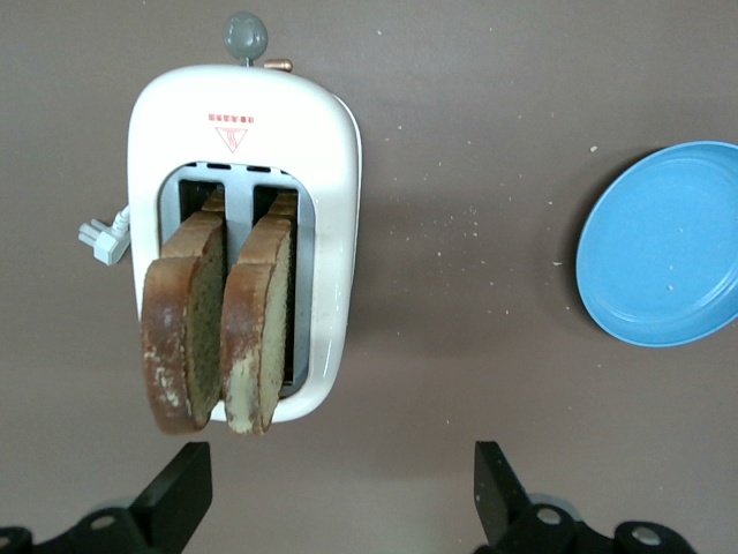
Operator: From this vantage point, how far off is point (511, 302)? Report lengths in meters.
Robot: 0.452
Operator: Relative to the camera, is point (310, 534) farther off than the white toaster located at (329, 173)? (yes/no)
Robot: yes
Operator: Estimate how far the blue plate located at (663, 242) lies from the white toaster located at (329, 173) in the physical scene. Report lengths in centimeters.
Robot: 35.8
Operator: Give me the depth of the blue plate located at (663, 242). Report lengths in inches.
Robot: 17.0
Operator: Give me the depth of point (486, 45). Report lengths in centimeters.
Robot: 37.5
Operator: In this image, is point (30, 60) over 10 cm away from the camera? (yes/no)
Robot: yes
